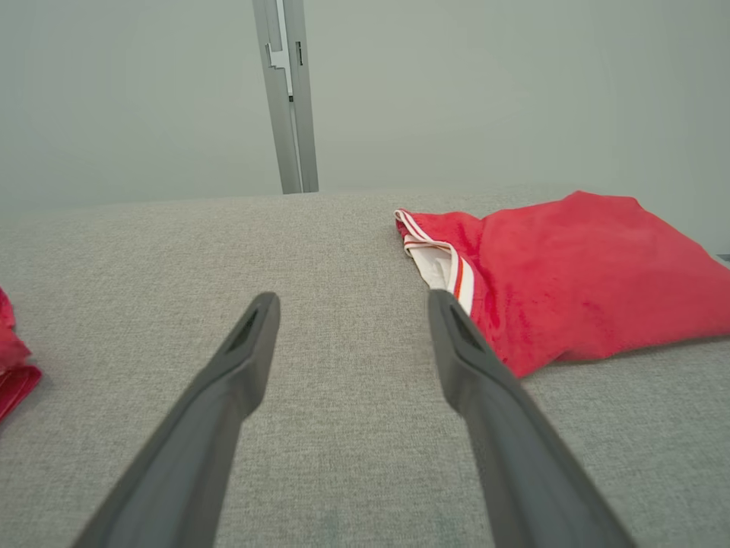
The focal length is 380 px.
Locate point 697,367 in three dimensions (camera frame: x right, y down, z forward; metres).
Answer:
(0.196, 0.055, 0.227)

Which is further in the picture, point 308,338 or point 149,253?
point 149,253

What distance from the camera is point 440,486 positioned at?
0.564 feet

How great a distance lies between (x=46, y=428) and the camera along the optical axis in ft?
0.602

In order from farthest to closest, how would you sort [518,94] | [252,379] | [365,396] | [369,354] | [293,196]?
[518,94]
[293,196]
[369,354]
[365,396]
[252,379]

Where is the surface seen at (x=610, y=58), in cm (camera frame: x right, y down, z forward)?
(41.1, -36.1, 63.5)

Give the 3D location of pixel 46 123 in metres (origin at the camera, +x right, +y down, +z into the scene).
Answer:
(-0.587, -0.278, 0.633)

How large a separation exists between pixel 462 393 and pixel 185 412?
0.057 m

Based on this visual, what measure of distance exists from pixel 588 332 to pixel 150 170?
0.764 m

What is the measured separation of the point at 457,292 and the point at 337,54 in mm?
549

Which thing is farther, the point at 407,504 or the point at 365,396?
the point at 365,396

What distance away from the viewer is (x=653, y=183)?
770mm

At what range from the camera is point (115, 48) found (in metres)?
0.575

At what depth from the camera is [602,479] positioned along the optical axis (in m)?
0.177

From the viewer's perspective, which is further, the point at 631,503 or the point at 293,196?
the point at 293,196

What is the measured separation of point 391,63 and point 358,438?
0.621 m

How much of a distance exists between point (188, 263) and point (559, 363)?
0.277 m

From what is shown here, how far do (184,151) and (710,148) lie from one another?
3.280ft

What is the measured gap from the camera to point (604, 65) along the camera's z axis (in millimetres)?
643

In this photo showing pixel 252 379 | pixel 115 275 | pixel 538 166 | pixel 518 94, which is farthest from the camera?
pixel 538 166

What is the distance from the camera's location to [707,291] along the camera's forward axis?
24.7 cm

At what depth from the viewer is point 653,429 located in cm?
19.5

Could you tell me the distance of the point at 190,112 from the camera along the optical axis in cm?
64.3
